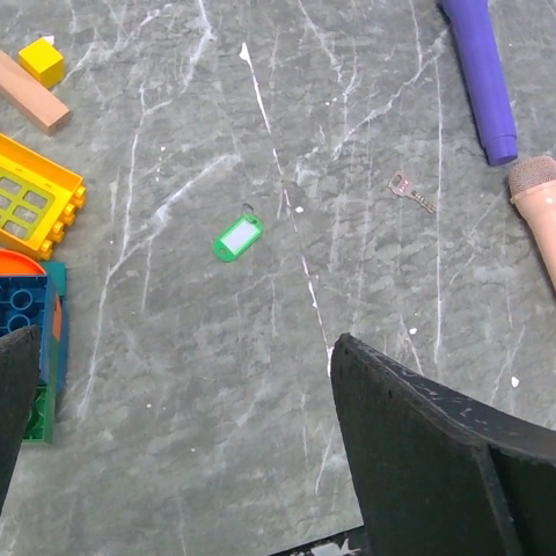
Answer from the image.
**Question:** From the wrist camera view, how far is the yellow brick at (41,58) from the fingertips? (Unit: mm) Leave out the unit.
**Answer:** 329

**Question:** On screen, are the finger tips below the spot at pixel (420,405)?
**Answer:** no

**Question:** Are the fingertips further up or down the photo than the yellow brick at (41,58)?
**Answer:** down

